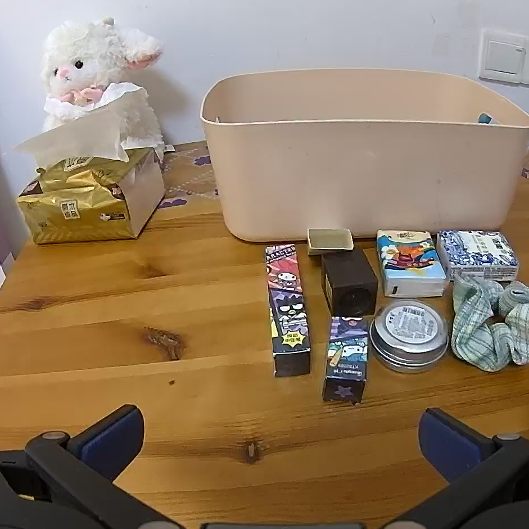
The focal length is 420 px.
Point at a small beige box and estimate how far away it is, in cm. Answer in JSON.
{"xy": [329, 240], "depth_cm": 30.3}
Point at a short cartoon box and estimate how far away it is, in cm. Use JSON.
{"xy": [345, 358], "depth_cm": 24.5}
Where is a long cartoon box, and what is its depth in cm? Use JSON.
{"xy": [288, 308], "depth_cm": 27.8}
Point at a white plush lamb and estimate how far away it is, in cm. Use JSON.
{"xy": [96, 77], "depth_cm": 40.3}
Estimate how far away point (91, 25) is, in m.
0.375
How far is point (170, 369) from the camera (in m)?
0.277
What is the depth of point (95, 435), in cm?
10.5
